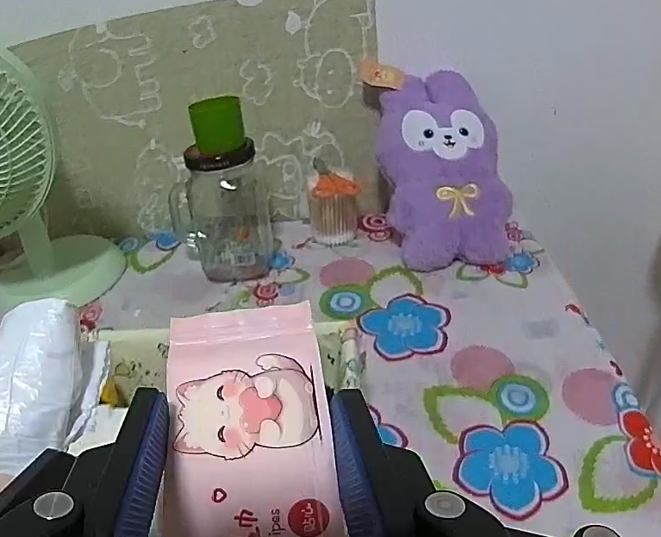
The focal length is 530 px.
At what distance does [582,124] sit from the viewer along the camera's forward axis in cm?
63.1

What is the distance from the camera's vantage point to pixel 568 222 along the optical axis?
70.0 cm

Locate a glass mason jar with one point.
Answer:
(221, 215)

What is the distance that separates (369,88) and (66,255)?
41.9 centimetres

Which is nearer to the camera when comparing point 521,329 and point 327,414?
point 327,414

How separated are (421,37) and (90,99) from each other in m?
0.41

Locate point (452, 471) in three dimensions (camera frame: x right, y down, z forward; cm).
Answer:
(8.5, 13.5, 33.3)

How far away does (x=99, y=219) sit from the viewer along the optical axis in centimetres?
66.4

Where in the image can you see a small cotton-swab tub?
(333,202)

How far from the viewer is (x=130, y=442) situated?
93mm

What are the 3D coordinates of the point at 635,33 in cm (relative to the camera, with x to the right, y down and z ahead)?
(41.5, -30.2, 56.8)

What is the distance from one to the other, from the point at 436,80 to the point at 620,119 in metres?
0.28

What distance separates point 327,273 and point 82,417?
43.2 centimetres

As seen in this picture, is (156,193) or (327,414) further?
(156,193)

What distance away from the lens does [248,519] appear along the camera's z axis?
0.337ft

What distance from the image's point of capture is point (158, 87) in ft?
1.92

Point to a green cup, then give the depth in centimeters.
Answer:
(214,122), 48.1 centimeters

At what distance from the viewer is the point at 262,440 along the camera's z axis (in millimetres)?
114

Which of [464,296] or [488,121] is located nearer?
[464,296]

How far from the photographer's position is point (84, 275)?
0.56 meters

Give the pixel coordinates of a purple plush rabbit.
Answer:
(445, 171)
